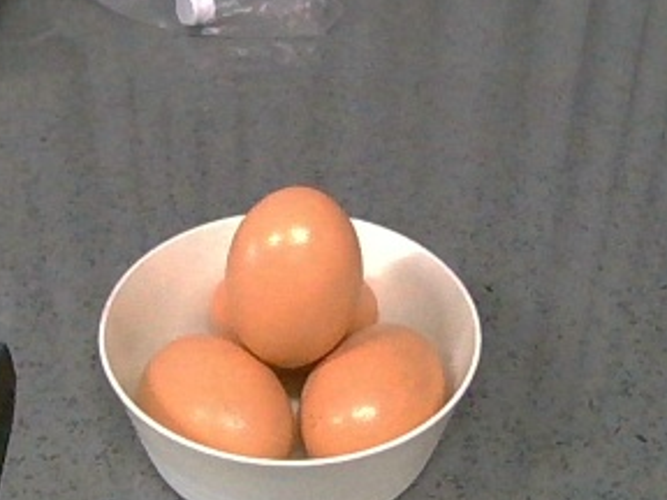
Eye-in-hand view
**Question:** In terms of distance from the camera, does the round white bowl near (290, 471) exceed the surface at (610, 348)?
a: Yes b: No
**Answer:** b: No

**Question:** i need the depth for the egg near (292, 274)
a: 13.3 cm b: 58.1 cm c: 27.8 cm
**Answer:** c: 27.8 cm

**Question:** Need to know the nearer one: the surface at (529, 107) or the surface at (334, 473).
a: the surface at (334, 473) b: the surface at (529, 107)
**Answer:** a: the surface at (334, 473)

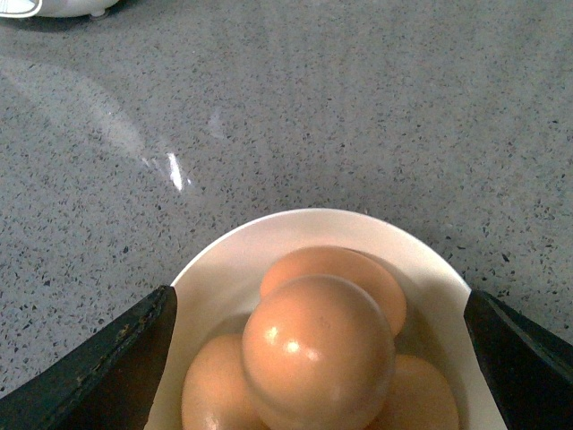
**Question:** In terms of distance from the camera, does the round white bowl near (216, 270) exceed the surface at (380, 141)?
a: Yes b: No
**Answer:** b: No

**Question:** i need the depth for the surface at (273, 266)
a: 45.5 cm b: 25.6 cm c: 80.8 cm d: 14.4 cm
**Answer:** d: 14.4 cm

**Question:** Need to know the nearer one: the egg near (318, 354) or the surface at (522, 163).
a: the egg near (318, 354) b: the surface at (522, 163)
**Answer:** a: the egg near (318, 354)

